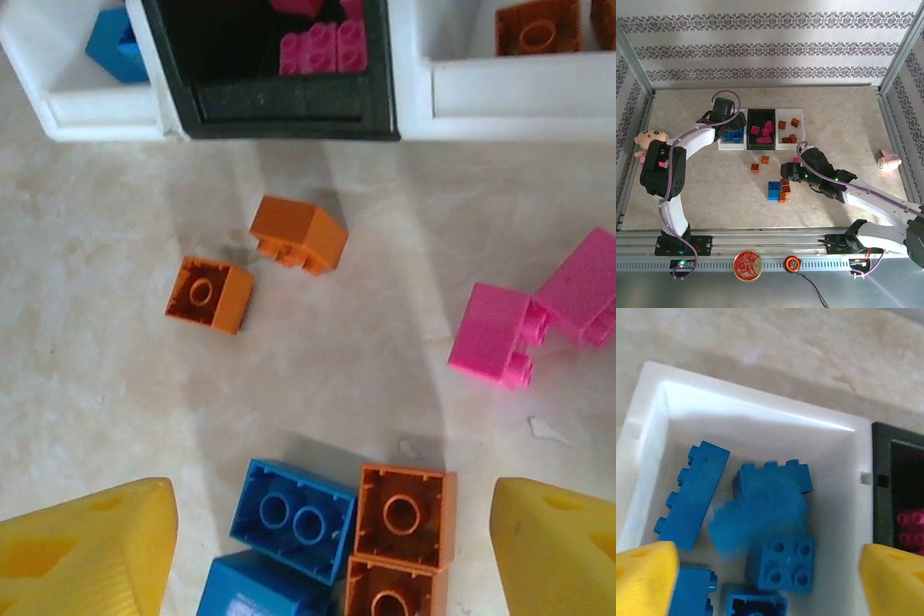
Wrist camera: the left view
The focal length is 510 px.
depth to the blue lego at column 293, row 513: 195 mm
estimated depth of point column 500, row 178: 213 mm
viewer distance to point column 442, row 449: 195 mm
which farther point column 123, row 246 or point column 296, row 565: Point column 123, row 246
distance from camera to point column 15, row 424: 317 mm
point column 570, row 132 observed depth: 174 mm
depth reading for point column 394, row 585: 168 mm
